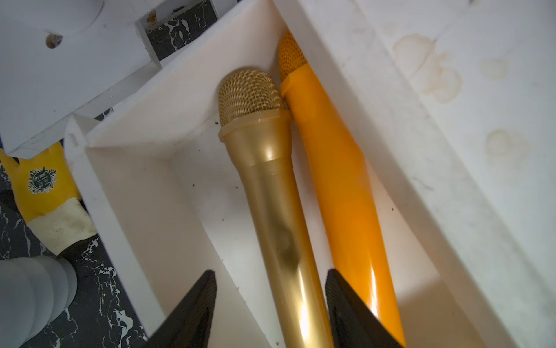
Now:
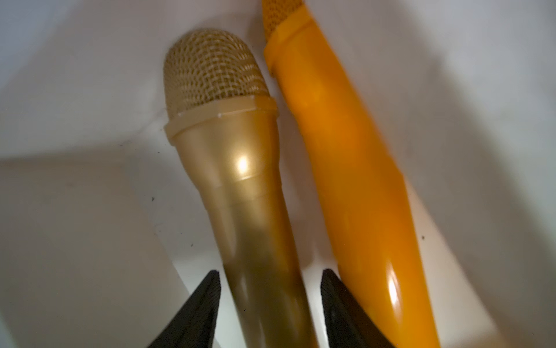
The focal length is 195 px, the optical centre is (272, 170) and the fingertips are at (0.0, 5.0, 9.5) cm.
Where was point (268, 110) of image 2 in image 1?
[286, 118]
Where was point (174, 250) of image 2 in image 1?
[208, 224]
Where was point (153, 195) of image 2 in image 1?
[193, 183]
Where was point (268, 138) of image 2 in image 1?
[285, 135]
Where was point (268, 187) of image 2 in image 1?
[285, 167]
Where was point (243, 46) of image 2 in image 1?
[270, 80]
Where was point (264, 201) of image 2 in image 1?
[282, 176]
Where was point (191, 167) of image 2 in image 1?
[234, 154]
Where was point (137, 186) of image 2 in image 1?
[181, 175]
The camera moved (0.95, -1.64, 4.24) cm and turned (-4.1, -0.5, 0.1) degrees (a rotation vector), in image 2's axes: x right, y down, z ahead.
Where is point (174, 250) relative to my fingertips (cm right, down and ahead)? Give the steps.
Match in image 1: (208, 224)
Lens distortion: small
With the camera's turn undone = (208, 224) rotated by (4.1, 0.5, -0.1) degrees = (211, 209)
Shift in y = 209 − 250 = -41 px
Pixels from centre = 209 − 170 = 39 px
Depth = (focal length × move down − pixels from centre × move ahead) ÷ shift = (195 × (-1.64) − 39 × 4.24) ÷ (-41) = (-319.8 − 165.36) ÷ (-41) = -485.16 ÷ (-41) = 11.8 cm
Right of the camera ≈ -5.9 cm
Down from the camera ≈ 4.5 cm
From the fingertips = (right, down, depth) − fingertips = (-5.9, 4.5, 11.8) − (0.0, 5.0, 9.5) = (-5.9, -0.5, 2.3) cm
If I closed now, would that point be between the fingertips? no
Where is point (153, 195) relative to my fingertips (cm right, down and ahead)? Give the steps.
Match in image 1: (193, 183)
Lens distortion: small
With the camera's turn undone = (193, 183) rotated by (4.1, 0.5, -0.1) degrees = (195, 169)
Shift in x = 195 − 153 = 42 px
Pixels from centre = 195 − 272 = -77 px
Depth = (focal length × move right − pixels from centre × move ahead) ÷ shift = (195 × 0.95 − (-77) × 4.24) ÷ 42 = (185.25 − (-326.48)) ÷ 42 = 511.73 ÷ 42 = 12.2 cm
Right of the camera = (x − centre x) × depth ÷ focal length = (153 − 272) × 12.2 ÷ 195 = -7.4 cm
Down from the camera = (y − centre y) × depth ÷ focal length = (195 − 170) × 12.2 ÷ 195 = 1.6 cm
From the fingertips = (right, down, depth) − fingertips = (-7.4, 1.6, 12.2) − (0.0, 5.0, 9.5) = (-7.4, -3.4, 2.7) cm
If I closed now, would that point be between the fingertips? no
